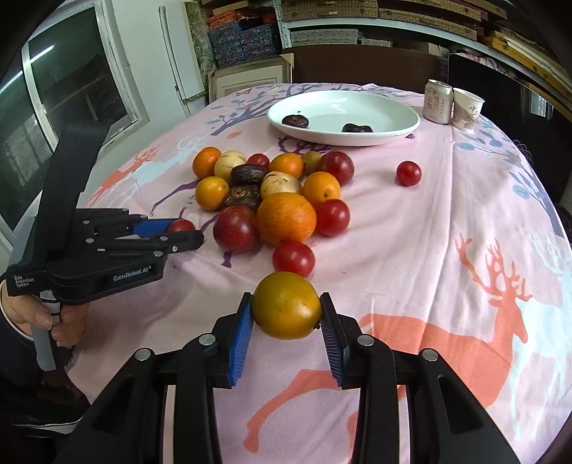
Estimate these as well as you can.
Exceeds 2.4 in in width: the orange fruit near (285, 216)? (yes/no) No
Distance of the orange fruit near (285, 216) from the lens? About 15.6 cm from the camera.
